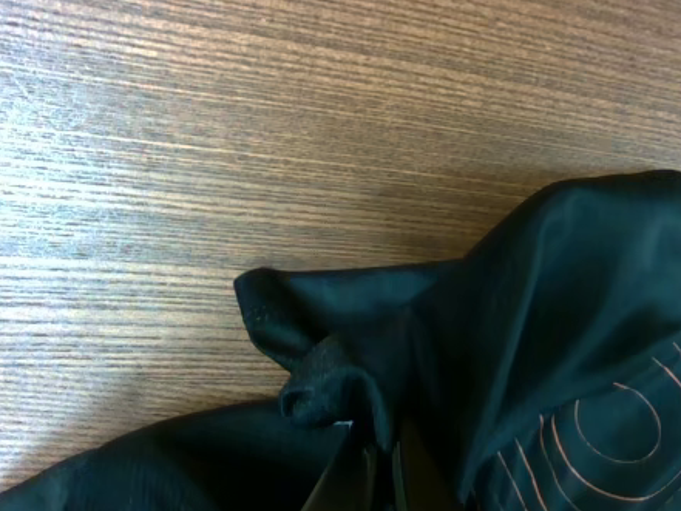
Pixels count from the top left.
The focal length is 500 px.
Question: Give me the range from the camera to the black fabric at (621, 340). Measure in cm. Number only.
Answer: 14.7

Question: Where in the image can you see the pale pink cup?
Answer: pale pink cup not visible

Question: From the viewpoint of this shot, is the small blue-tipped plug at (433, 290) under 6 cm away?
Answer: not visible

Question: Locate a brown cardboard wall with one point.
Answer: no brown cardboard wall in this image

